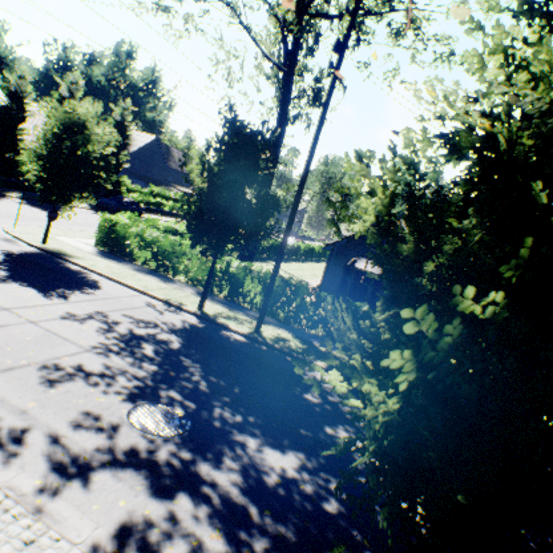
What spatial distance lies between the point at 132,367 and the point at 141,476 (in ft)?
11.8

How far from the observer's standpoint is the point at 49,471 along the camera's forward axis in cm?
595

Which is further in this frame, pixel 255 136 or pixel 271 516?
pixel 255 136

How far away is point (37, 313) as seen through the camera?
435 inches

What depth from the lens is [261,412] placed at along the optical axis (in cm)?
940

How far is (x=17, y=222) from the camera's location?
2150 cm

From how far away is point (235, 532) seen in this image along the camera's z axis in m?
5.90

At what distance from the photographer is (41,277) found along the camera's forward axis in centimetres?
1405

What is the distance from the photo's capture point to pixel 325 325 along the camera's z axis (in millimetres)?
16640

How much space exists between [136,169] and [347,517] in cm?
7444

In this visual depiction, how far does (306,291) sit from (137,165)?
64.7 meters

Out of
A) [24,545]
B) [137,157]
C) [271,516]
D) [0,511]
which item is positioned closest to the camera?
[24,545]

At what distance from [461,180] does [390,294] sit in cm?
118

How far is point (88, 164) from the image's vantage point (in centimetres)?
1711

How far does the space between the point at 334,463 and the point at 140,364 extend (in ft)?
15.5

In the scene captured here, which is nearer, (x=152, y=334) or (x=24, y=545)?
(x=24, y=545)

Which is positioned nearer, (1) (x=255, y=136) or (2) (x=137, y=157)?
(1) (x=255, y=136)

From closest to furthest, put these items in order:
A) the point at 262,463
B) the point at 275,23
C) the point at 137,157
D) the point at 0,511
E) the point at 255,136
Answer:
the point at 0,511 → the point at 262,463 → the point at 255,136 → the point at 275,23 → the point at 137,157

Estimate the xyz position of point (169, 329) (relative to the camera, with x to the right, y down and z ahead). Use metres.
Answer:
(-3.16, 1.51, 12.88)

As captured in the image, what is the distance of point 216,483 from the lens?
22.1ft

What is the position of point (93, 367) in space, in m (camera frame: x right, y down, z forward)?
(-3.79, 1.86, 9.12)

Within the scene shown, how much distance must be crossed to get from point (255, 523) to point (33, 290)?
9.80 m

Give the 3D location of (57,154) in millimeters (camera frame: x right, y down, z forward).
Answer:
(-8998, -5067, 17368)
